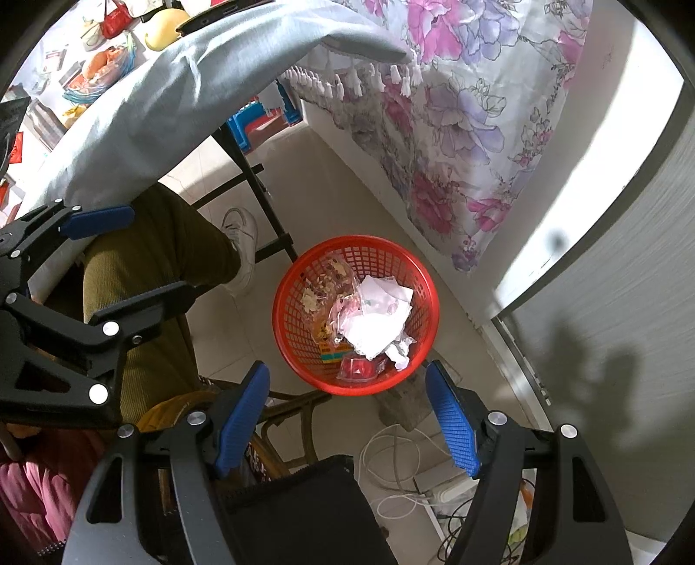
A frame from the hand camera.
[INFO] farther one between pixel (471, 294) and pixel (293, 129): pixel (293, 129)
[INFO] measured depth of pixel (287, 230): 0.903 metres
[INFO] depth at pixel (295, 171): 1.014 metres
